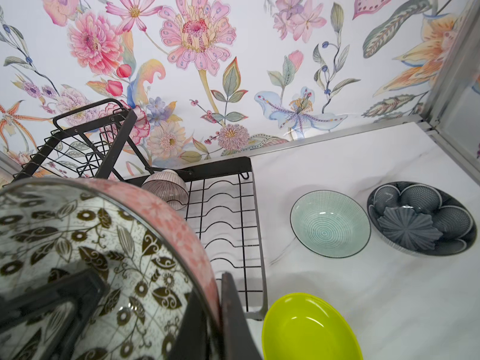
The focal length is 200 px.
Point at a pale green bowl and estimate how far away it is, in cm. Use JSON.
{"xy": [329, 220], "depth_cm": 35.9}
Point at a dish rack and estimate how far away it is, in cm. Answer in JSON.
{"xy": [219, 213], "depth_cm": 44.3}
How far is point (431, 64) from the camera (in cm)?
41.6
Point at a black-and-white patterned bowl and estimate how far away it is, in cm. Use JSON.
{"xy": [415, 214], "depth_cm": 32.7}
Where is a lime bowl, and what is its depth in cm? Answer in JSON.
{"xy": [307, 330], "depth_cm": 28.8}
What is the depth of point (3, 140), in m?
0.614
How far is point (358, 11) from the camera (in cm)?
36.8
